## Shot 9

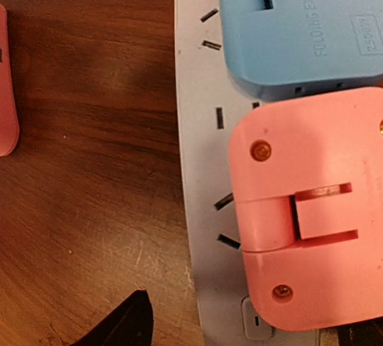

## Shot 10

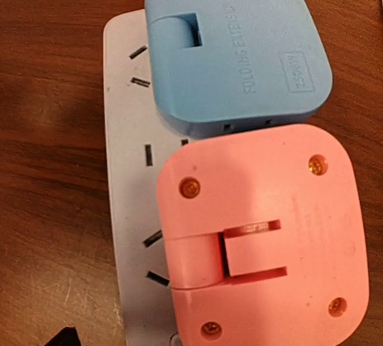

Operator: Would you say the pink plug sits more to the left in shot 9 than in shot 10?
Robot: no
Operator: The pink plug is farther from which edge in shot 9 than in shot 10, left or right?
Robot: left
